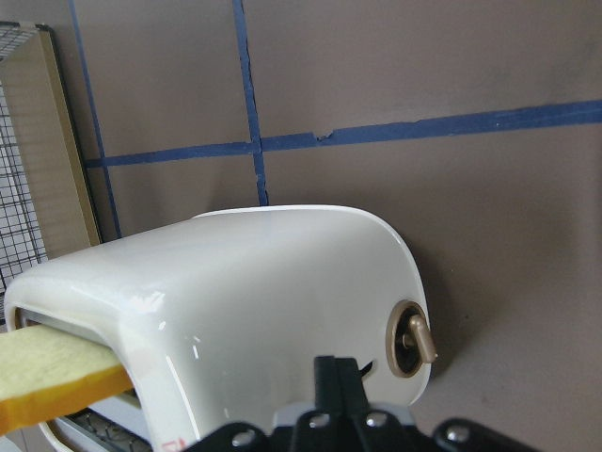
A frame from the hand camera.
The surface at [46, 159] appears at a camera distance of 0.539 m.
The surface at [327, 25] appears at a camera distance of 0.261 m.
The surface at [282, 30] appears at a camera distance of 0.283 m.
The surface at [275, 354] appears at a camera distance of 0.166 m.
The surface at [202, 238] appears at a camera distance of 0.234 m.
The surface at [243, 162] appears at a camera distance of 0.337 m.
